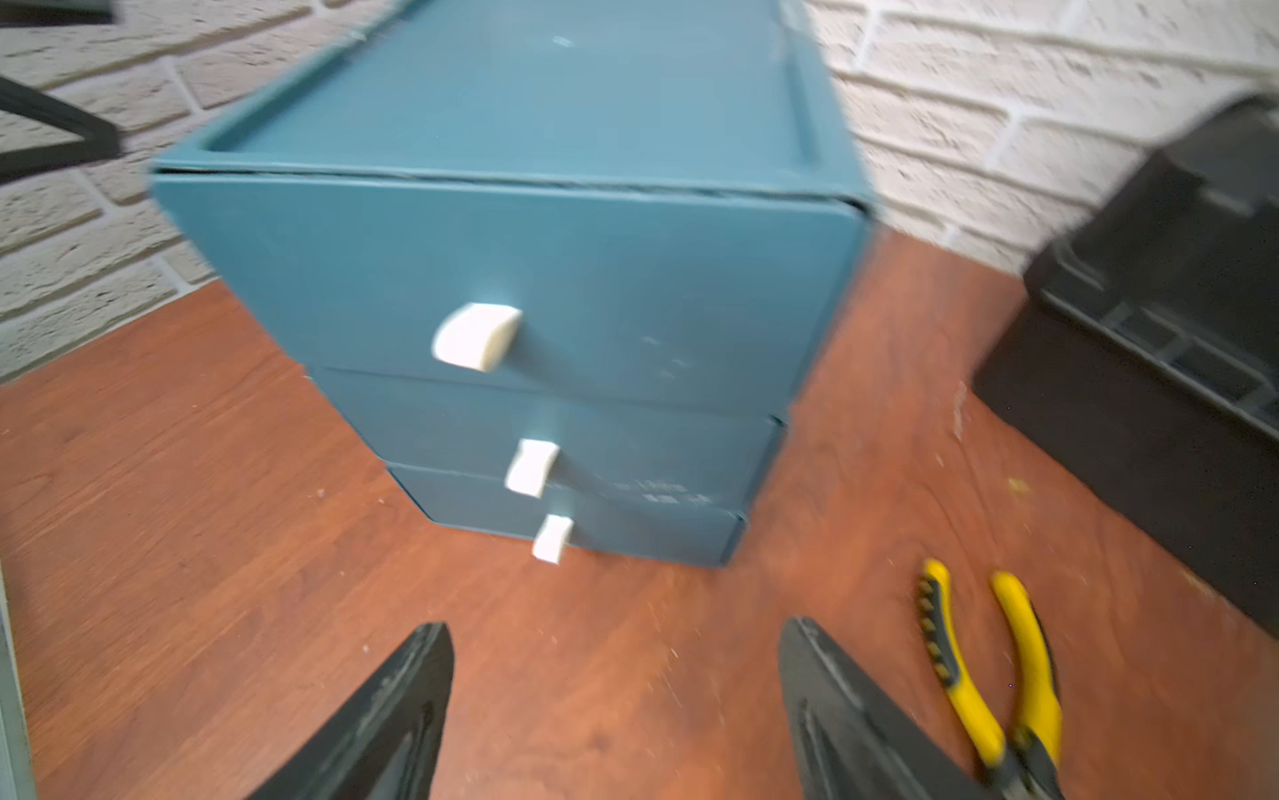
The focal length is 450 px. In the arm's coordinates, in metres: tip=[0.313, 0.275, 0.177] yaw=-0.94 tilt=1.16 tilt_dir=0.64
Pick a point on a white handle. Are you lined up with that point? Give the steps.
White handle: pixel (475, 338)
Where the gripper would land, going straight down: (630, 734)
Error right in the picture ≈ -0.039 m
Error up in the picture ≈ 0.065 m
Picture right, in the arm's axes = (cos(yaw), sin(yaw)) = (cos(-0.94), sin(-0.94)) = (0.590, -0.808)
Picture up, in the arm's axes = (-sin(yaw), cos(yaw)) = (0.808, 0.590)
Move = error right × picture right + error up × picture up = -0.039 × (0.590, -0.808) + 0.065 × (0.808, 0.590) = (0.030, 0.070) m
New position = tip + move = (0.313, 0.275) + (0.030, 0.070) = (0.343, 0.345) m
Distance to move = √(0.030² + 0.070²) = 0.076 m
Lined up (within 0.02 m)? 0.076 ≥ 0.02, so no
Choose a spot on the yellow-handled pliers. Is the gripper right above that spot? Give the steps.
Yellow-handled pliers: pixel (1030, 652)
Where the gripper would land, going straight down: (630, 734)
Error right in the picture ≈ 0.205 m
Error up in the picture ≈ 0.033 m
Picture right, in the arm's axes = (cos(yaw), sin(yaw)) = (cos(-0.94), sin(-0.94)) = (0.590, -0.808)
Picture up, in the arm's axes = (-sin(yaw), cos(yaw)) = (0.808, 0.590)
Move = error right × picture right + error up × picture up = 0.205 × (0.590, -0.808) + 0.033 × (0.808, 0.590) = (0.148, -0.146) m
New position = tip + move = (0.313, 0.275) + (0.148, -0.146) = (0.461, 0.129) m
Distance to move = √(0.148² + (-0.146)²) = 0.208 m
Lined up (within 0.02 m)? 0.208 ≥ 0.02, so no
